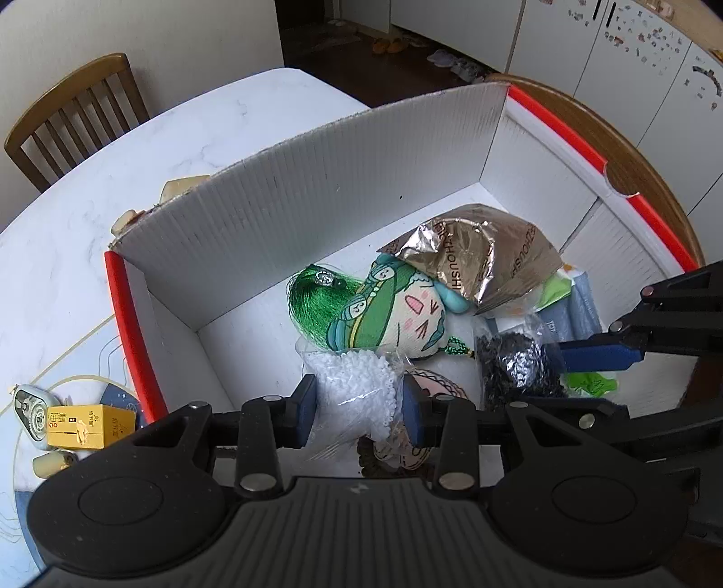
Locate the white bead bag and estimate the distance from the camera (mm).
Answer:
[353, 389], 147 mm

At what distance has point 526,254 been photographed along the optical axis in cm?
17.3

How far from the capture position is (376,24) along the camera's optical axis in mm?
1924

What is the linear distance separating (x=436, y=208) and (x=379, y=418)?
0.19 meters

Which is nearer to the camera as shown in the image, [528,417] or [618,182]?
[528,417]

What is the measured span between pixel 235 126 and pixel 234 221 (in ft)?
0.79

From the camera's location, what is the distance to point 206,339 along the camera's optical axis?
224 mm

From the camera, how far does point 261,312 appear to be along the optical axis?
0.766 feet

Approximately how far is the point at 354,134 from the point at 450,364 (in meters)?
0.15

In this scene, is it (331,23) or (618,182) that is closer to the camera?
(618,182)

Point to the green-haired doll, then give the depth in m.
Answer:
(389, 312), 0.187 m

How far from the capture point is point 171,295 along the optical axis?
0.599 feet

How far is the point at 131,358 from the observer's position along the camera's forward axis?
0.357ft

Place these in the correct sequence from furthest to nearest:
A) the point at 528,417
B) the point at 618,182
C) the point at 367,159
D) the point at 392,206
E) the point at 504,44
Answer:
the point at 504,44 > the point at 618,182 > the point at 392,206 > the point at 367,159 > the point at 528,417

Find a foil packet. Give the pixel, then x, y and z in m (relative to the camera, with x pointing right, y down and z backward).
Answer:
(479, 258), at (0.063, -0.023, -0.168)

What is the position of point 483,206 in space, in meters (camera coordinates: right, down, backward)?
(0.078, -0.060, -0.197)

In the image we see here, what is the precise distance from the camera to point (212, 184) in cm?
14.8

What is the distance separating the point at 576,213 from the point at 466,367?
14.0 centimetres

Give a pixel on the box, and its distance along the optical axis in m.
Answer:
(316, 190), 0.193 m

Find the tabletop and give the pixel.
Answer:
(136,149)

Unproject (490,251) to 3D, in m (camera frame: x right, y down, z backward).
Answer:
(0.068, -0.026, -0.165)

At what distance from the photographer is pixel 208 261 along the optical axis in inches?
7.20
